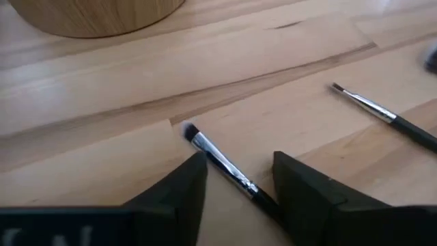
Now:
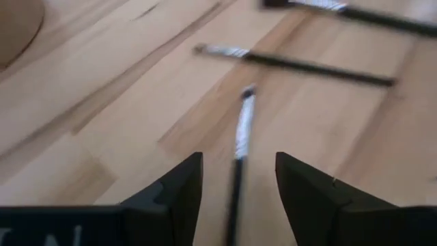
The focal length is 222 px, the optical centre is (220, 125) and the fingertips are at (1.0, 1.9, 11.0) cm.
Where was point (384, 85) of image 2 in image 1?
out of view
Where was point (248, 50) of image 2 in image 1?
[395, 115]
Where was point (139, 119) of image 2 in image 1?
[242, 141]
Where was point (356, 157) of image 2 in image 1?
out of view
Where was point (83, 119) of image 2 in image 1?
[185, 113]
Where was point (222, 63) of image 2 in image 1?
[358, 117]
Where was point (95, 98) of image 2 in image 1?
[203, 95]
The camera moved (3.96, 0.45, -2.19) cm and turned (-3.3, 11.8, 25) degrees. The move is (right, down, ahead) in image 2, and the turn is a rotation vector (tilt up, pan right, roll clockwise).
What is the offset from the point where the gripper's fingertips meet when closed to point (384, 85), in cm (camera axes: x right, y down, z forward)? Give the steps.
In image 1: out of view, so can't triangulate
Depth by eye ≈ 15.1 cm
Right of the camera = (x - centre x) · depth / focal length = (384 - 220) · 15.1 / 222 = 11.2 cm
Down from the camera = (y - centre y) · depth / focal length = (85 - 125) · 15.1 / 222 = -2.7 cm
From the fingertips = (right, down, depth) - fingertips = (11.2, -2.7, 15.1) - (1.0, 1.9, 11.0) = (10.2, -4.6, 4.1) cm
If I closed now, would that point be between the fingertips? no
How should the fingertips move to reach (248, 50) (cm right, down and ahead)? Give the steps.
In image 1: (395, 115)
Lens distortion: small
Corrected for the turn = (395, 115) rotated by (3.3, -11.8, -25) degrees = (313, 48)
Shift in x = 313 - 248 = 65 px
Pixels from centre = 313 - 220 = 93 px
Depth = (focal length · move right - pixels from centre · move ahead) / shift = (222 · 3.96 - 93 · (-2.19)) / 65 = (879.12 - (-203.67)) / 65 = 1082.79 / 65 = 16.7 cm
Right of the camera = (x - centre x) · depth / focal length = (248 - 220) · 16.7 / 222 = 2.1 cm
Down from the camera = (y - centre y) · depth / focal length = (50 - 125) · 16.7 / 222 = -5.6 cm
From the fingertips = (right, down, depth) - fingertips = (2.1, -5.6, 16.7) - (1.0, 1.9, 11.0) = (1.1, -7.5, 5.7) cm
If I closed now, would that point be between the fingertips? no
